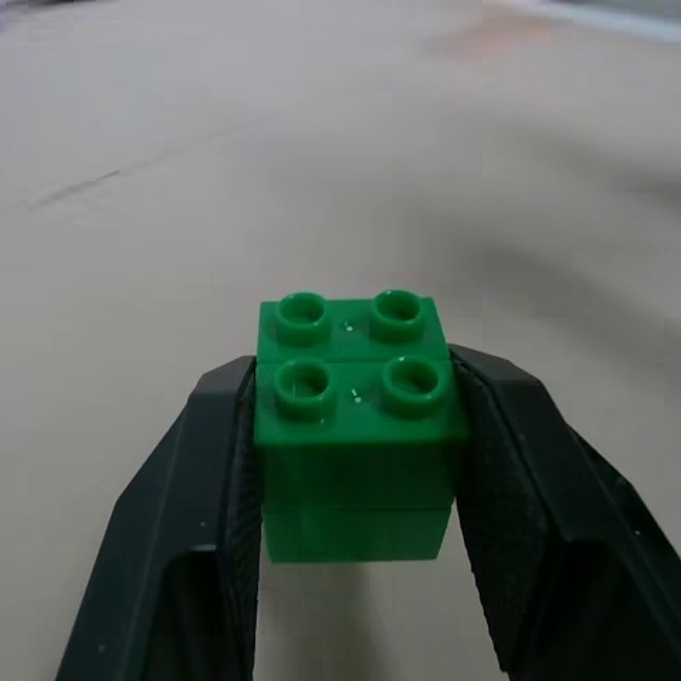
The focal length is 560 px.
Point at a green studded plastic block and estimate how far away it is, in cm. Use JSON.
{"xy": [356, 422], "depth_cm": 7.9}
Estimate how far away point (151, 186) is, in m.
0.28
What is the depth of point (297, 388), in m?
0.09
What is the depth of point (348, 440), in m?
0.08
